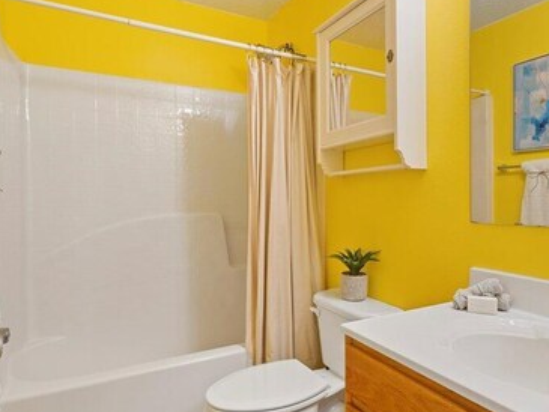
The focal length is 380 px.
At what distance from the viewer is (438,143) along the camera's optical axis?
1280mm

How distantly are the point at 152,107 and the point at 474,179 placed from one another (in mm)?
1833

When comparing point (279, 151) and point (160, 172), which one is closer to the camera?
point (279, 151)

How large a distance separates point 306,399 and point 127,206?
1.48 meters

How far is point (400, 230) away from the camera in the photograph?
145 centimetres

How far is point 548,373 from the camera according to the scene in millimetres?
831

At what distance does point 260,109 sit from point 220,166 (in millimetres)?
664

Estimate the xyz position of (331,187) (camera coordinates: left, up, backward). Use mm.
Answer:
(-304, 98, -1924)

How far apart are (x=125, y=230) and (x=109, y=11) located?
124 centimetres

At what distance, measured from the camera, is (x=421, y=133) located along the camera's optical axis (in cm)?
131

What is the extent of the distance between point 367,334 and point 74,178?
1832 millimetres

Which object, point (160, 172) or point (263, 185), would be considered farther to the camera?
point (160, 172)

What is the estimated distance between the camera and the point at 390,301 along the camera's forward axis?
1.51 meters

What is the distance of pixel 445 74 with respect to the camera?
125cm

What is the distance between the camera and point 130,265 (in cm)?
222

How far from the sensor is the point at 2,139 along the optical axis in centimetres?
181

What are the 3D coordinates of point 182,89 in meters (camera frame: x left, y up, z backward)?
(0.54, 0.71, -2.35)

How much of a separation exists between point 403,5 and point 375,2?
130mm

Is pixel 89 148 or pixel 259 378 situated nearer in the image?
pixel 259 378

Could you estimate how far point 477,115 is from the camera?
44.7 inches

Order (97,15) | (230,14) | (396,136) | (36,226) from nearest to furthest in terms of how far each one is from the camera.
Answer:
(396,136) < (97,15) < (36,226) < (230,14)

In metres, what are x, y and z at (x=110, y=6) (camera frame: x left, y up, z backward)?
(0.90, 1.12, -2.21)

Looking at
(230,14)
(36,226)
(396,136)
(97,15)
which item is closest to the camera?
(396,136)
